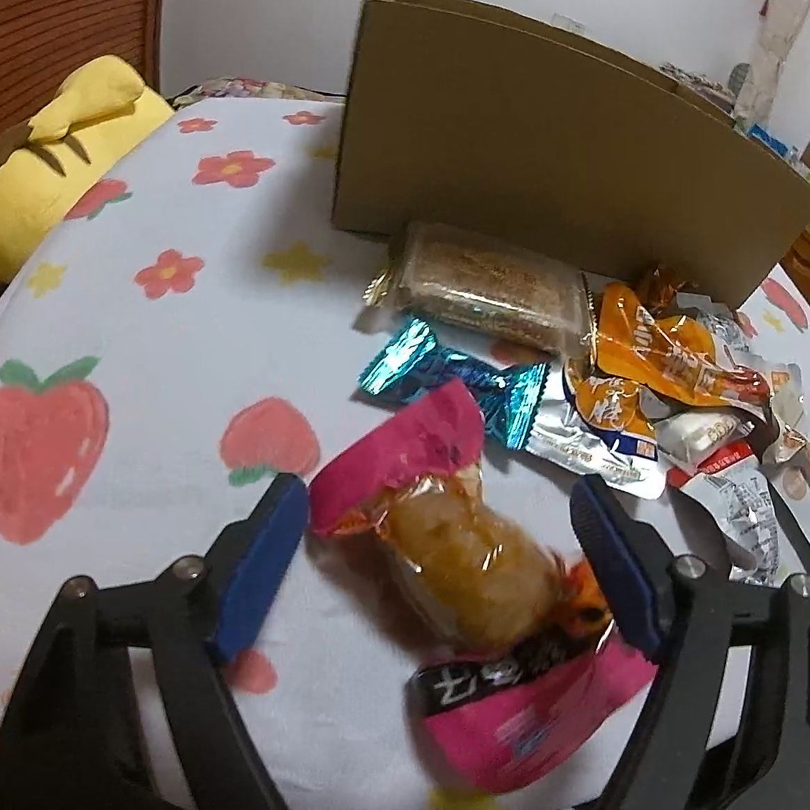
What does the brown cake bar measure lengthwise?
Answer: Around 95 mm
What's the camera's distance to the brown cake bar?
Answer: Around 184 mm
Now determine: the open cardboard box or the pink-wrapped snack, which is farther from the camera?
Answer: The open cardboard box
